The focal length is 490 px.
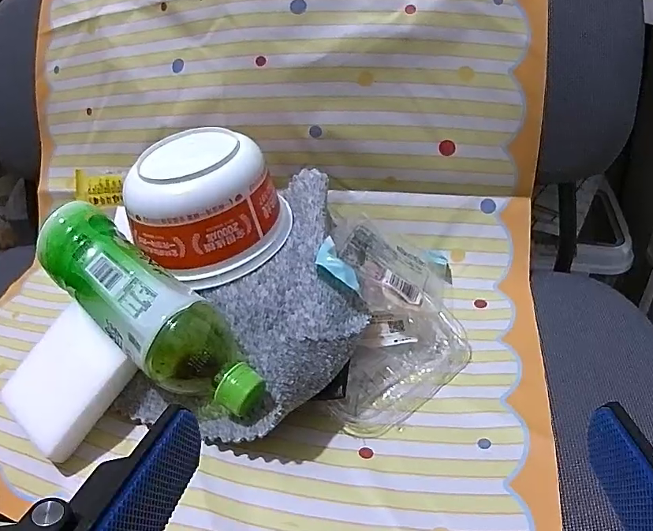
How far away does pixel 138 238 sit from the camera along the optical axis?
1.154 feet

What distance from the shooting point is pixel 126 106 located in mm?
486

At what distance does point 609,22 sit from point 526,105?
0.119 m

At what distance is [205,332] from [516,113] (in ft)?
1.071

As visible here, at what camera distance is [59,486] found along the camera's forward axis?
0.291 metres

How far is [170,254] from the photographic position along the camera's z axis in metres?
0.346

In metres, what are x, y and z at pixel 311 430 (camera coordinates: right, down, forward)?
(-0.012, 0.114, 0.326)

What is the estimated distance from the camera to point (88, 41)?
48.0 centimetres

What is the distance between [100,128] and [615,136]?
0.552 m

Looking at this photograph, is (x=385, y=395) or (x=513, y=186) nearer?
(x=385, y=395)

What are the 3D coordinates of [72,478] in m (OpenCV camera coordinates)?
(-0.190, 0.151, 0.296)

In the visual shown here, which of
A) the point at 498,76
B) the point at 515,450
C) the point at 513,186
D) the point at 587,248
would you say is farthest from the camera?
the point at 587,248

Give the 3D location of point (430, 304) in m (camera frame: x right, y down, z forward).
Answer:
(0.081, 0.031, 0.373)

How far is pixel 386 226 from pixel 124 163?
0.301m

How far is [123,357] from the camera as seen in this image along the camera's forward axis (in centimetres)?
31.5

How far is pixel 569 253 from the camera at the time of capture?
477mm

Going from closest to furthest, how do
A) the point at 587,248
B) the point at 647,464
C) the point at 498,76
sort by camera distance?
the point at 647,464 < the point at 498,76 < the point at 587,248

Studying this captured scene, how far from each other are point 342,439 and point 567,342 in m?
0.201

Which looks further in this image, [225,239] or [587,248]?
[587,248]

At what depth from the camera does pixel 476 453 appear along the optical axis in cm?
29.5

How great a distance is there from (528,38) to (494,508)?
15.11 inches

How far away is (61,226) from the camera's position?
0.328 m

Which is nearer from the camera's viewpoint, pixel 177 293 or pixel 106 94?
pixel 177 293
